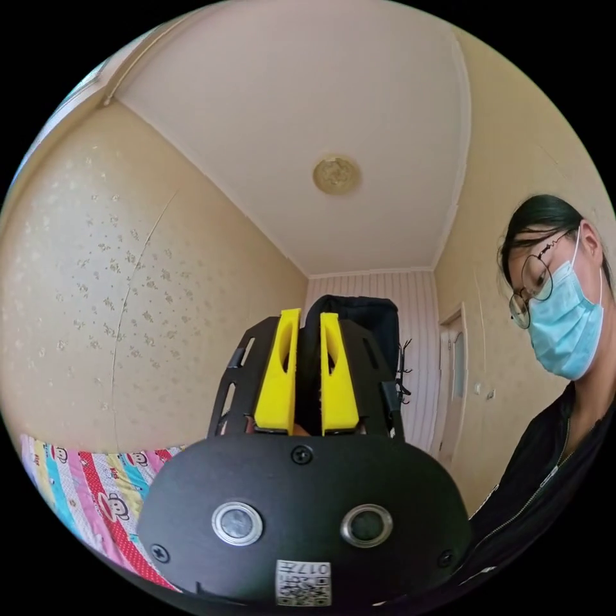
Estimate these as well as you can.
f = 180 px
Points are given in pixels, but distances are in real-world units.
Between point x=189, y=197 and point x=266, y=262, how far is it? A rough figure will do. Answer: Just about 1.6 m.
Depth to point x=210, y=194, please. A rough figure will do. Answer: Its depth is about 1.9 m.
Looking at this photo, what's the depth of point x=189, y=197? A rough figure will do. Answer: It's about 1.6 m away.
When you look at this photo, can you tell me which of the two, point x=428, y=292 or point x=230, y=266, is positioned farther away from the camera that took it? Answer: That would be point x=428, y=292.
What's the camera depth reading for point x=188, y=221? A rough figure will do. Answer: 1.7 m from the camera.
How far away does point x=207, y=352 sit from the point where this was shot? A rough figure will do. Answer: Close to 2.0 m.
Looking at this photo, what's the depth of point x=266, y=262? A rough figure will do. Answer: About 3.0 m.
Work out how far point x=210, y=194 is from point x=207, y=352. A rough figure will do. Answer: ~2.1 m
